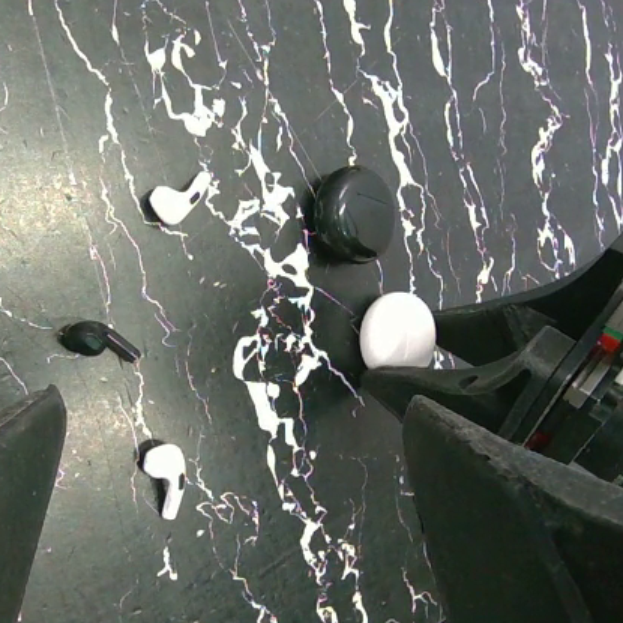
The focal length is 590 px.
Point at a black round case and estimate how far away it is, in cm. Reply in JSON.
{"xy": [350, 212], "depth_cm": 28.6}
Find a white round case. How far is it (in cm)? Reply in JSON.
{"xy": [397, 332], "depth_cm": 31.0}
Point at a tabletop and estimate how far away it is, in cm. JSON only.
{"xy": [518, 87], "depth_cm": 40.5}
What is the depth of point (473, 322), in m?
0.31
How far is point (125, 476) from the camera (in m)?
0.24
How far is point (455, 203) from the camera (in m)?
0.36
